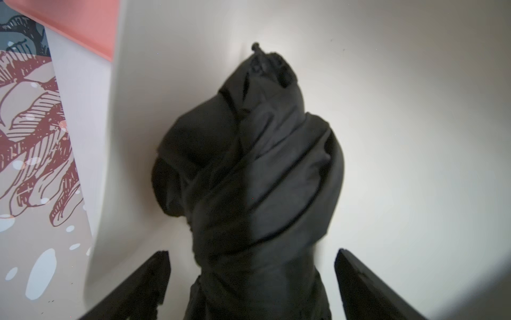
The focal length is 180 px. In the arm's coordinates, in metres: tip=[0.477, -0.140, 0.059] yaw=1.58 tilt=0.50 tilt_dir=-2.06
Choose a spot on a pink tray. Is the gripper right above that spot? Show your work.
Pink tray: at (84, 20)
Where the gripper would land: (276, 217)
Error right in the image ≈ -0.180 m
Error up in the image ≈ 0.146 m
Image right, in the arm's axes = (cos(yaw), sin(yaw)) = (cos(1.58), sin(1.58)) = (-0.009, 1.000)
Image up, in the arm's axes = (-sin(yaw), cos(yaw)) = (-1.000, -0.009)
Move = error right · image right + error up · image up = -0.180 · (-0.009, 1.000) + 0.146 · (-1.000, -0.009) = (-0.144, -0.181) m
Target = tip + move = (0.477, -0.140) + (-0.144, -0.181) = (0.333, -0.321) m
Distance to move = √((-0.144)² + (-0.181)²) = 0.231 m
Lined up (within 0.02 m)? 0.231 ≥ 0.02, so no
